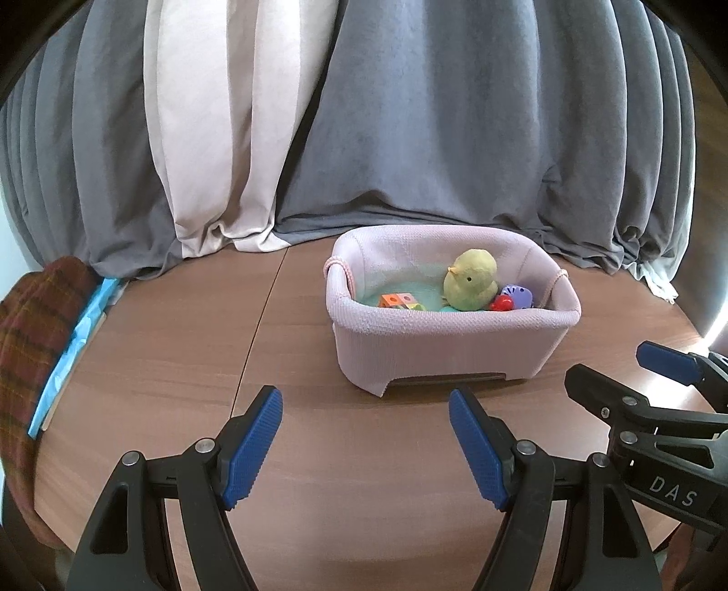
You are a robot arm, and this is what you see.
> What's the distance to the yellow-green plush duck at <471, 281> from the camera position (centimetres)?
about 26.2 cm
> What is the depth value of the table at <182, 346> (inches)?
about 12.7 in
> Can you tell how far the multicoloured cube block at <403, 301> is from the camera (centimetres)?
about 31.0 cm
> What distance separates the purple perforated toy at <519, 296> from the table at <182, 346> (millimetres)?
about 423 mm
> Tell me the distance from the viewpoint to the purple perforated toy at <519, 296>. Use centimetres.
about 27.2 cm
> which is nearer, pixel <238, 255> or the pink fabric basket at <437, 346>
the pink fabric basket at <437, 346>
